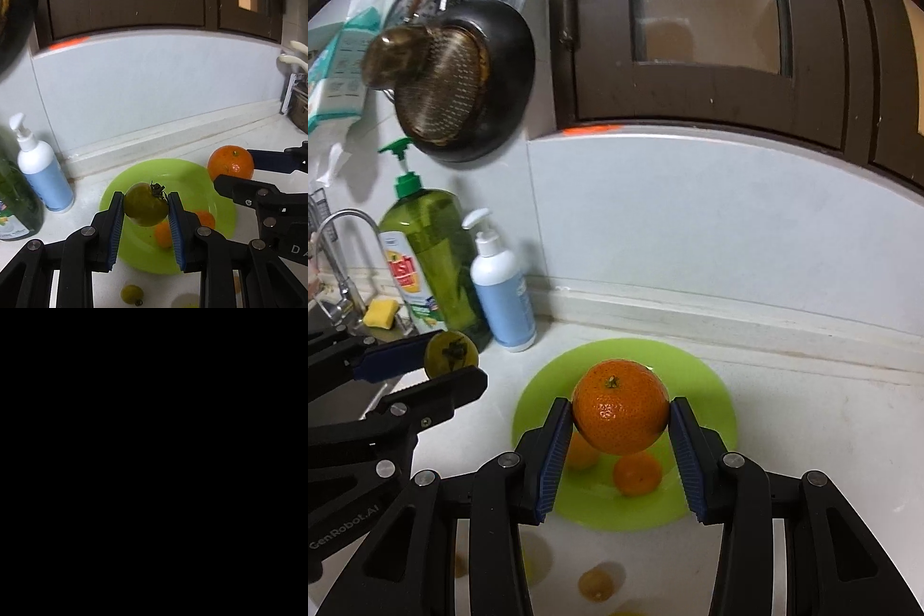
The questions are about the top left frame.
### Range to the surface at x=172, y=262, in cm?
21.5cm

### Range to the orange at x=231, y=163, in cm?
13.7cm

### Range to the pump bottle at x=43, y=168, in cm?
22.0cm

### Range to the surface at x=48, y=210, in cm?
29.1cm

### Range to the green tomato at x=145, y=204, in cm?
10.3cm

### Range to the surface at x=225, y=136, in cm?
45.4cm

